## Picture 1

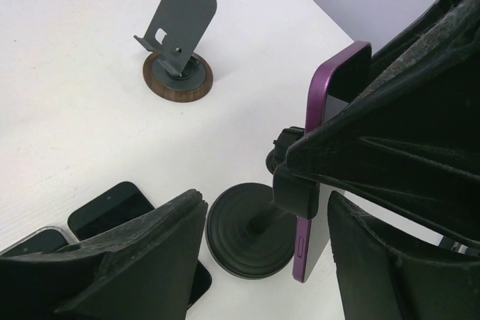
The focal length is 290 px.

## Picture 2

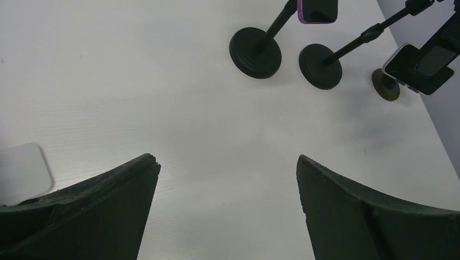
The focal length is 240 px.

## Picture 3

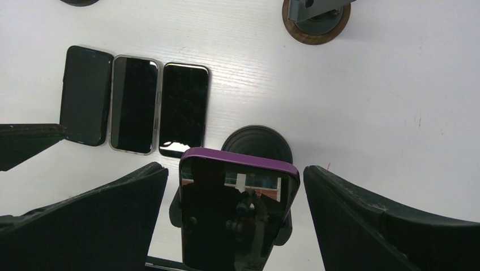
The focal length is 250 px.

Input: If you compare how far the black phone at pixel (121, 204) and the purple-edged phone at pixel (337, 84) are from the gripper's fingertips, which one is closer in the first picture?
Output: The purple-edged phone.
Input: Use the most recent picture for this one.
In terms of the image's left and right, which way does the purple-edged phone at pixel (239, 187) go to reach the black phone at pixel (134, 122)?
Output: Left.
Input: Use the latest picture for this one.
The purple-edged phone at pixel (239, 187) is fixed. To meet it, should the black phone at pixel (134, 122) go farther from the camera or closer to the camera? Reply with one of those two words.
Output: Closer.
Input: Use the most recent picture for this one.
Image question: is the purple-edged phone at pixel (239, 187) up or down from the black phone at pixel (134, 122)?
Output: Down.
